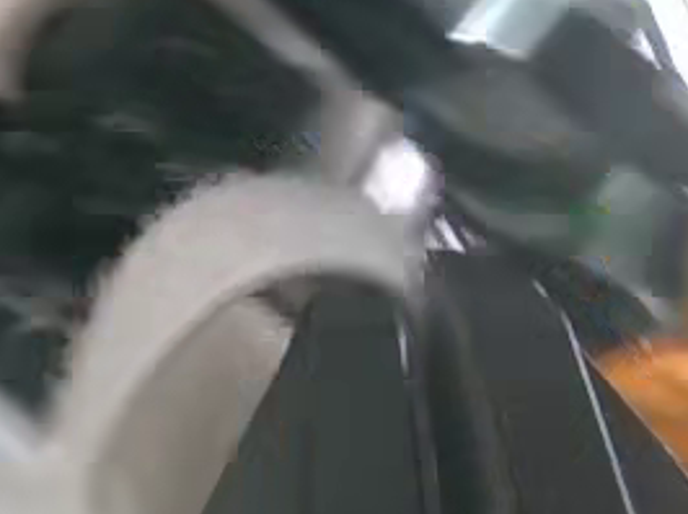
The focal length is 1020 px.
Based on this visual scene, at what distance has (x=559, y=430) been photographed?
6.6cm

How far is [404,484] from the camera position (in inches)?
2.49

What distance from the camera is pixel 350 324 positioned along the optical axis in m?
0.078

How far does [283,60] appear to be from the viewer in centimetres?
14.0

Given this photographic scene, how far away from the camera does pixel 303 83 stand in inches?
5.55

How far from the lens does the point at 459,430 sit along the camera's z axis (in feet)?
0.225

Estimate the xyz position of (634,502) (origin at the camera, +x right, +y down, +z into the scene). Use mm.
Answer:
(18, 15, 63)

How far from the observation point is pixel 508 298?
78 millimetres

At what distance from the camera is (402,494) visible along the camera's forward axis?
0.206ft

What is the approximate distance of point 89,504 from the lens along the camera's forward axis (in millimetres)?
99
